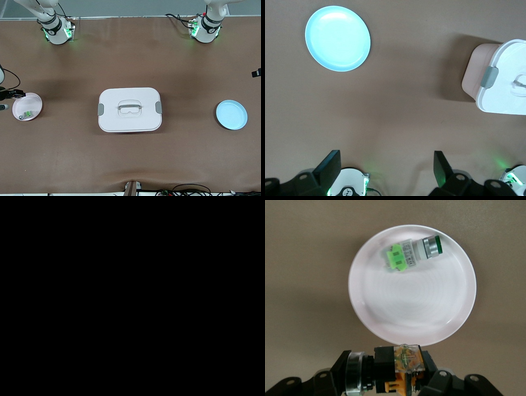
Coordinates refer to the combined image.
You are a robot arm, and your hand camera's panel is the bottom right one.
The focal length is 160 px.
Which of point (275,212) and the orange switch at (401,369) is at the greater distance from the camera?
Point (275,212).
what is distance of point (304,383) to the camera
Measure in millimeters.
110 mm.
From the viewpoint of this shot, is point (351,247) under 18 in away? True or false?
True.
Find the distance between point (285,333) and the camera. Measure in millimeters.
336 mm.
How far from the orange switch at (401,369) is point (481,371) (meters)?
0.232 m.
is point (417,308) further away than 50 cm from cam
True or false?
False.
